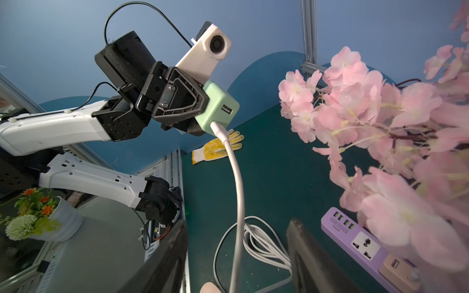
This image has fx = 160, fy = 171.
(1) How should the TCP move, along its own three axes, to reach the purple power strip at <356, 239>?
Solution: It's 9.0 in to the right, 8.7 in down and 5.6 in forward in the gripper's frame.
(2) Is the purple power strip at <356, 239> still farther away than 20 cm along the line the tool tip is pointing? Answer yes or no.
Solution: No.
